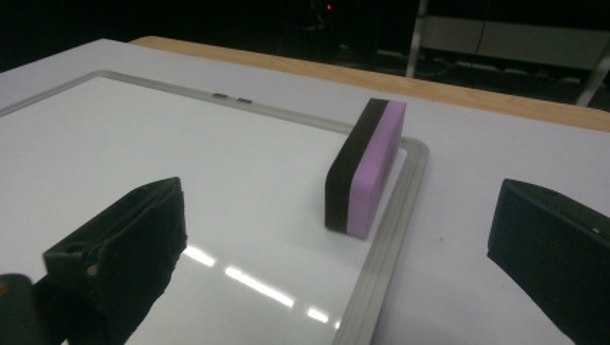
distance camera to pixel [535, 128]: 0.32 meters
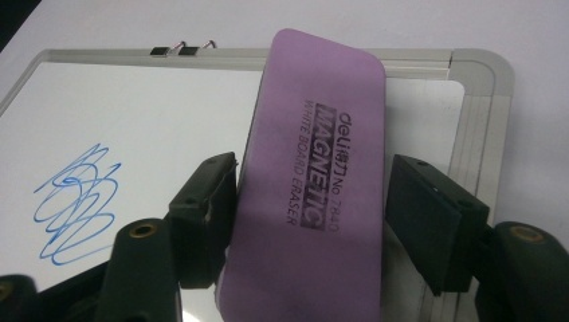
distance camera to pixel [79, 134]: 0.24 meters
